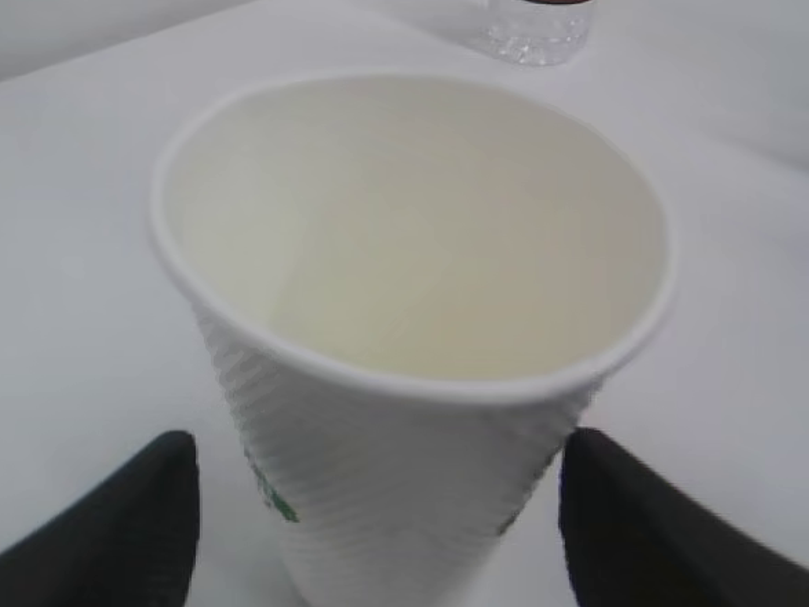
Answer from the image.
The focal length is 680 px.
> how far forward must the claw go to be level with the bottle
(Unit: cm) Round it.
33 centimeters
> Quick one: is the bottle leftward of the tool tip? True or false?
false
